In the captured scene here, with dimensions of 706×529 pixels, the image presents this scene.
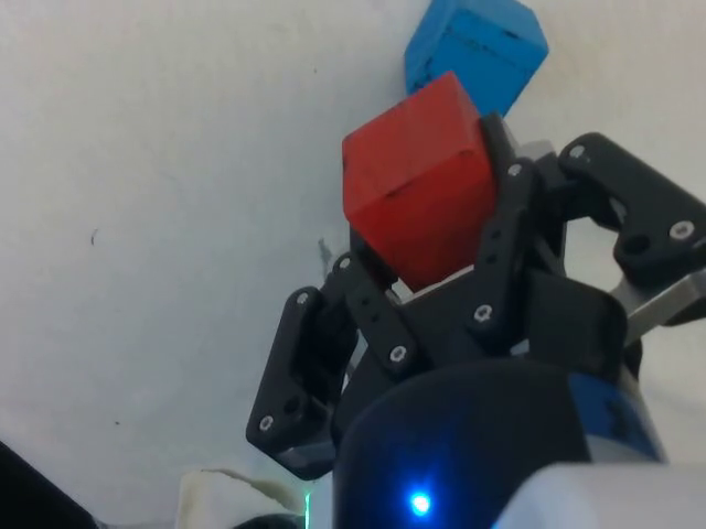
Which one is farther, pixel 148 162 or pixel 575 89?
pixel 148 162

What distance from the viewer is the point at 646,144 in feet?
1.298

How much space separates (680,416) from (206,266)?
0.404m

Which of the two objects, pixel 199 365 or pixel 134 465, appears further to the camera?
pixel 134 465

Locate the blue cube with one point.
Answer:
[475,51]

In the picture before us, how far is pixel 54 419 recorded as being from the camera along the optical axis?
596 mm

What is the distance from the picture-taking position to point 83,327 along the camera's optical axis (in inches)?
20.33

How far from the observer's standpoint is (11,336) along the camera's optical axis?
0.526 meters

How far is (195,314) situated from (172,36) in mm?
211

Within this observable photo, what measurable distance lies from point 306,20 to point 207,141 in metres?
0.096

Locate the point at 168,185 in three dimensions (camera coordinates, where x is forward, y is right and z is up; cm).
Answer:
(42.7, -11.8, 5.7)

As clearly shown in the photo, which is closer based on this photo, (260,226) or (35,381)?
(260,226)

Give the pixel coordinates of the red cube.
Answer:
(416, 175)

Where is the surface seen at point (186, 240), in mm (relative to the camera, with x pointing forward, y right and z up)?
(456, -114, 24)

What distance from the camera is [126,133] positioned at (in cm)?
40.4

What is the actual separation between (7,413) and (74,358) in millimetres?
109

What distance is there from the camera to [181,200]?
17.08 inches

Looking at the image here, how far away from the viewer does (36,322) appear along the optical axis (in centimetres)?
51.5

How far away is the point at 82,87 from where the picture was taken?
38.5cm
